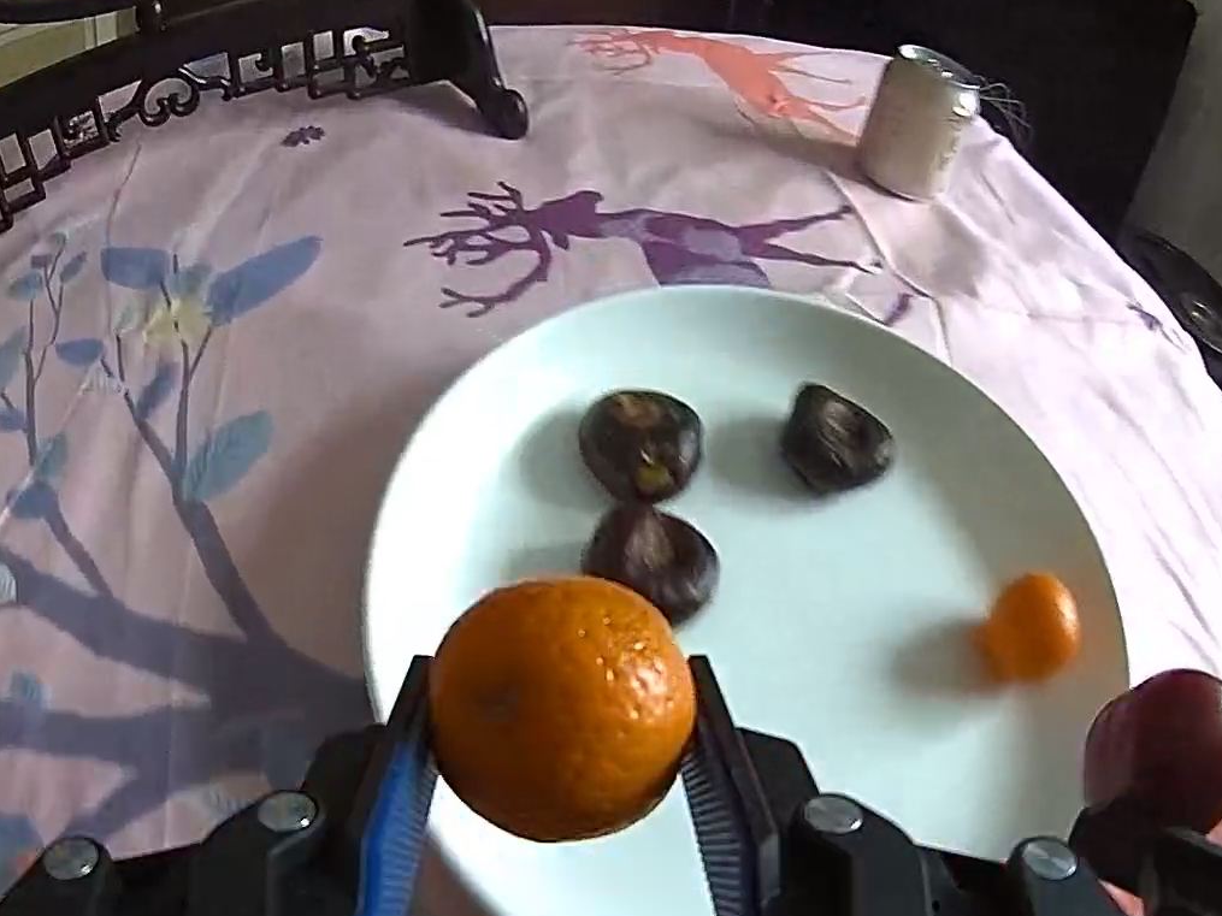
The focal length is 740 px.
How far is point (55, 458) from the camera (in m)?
0.247
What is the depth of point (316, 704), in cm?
20.3
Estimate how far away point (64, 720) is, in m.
0.189
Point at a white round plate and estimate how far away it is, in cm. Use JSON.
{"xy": [657, 915], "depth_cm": 16.7}
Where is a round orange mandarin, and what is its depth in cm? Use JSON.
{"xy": [562, 707], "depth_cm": 9.3}
